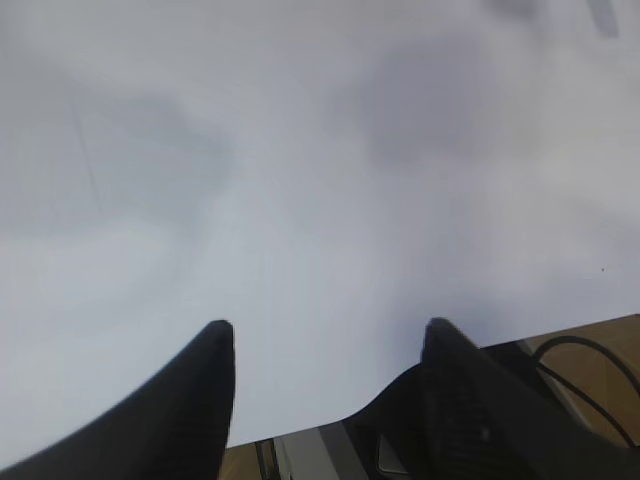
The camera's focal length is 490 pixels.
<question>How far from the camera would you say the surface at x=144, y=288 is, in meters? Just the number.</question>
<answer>0.244</answer>
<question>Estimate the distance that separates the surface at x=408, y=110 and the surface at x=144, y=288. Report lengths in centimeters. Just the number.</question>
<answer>16.1</answer>
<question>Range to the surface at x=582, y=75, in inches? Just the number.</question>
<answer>10.7</answer>
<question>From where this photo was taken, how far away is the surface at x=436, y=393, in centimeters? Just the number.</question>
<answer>10.7</answer>
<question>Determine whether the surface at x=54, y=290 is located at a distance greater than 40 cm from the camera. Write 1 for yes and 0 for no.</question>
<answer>0</answer>
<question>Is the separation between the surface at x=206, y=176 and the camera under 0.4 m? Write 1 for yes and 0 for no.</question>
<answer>1</answer>
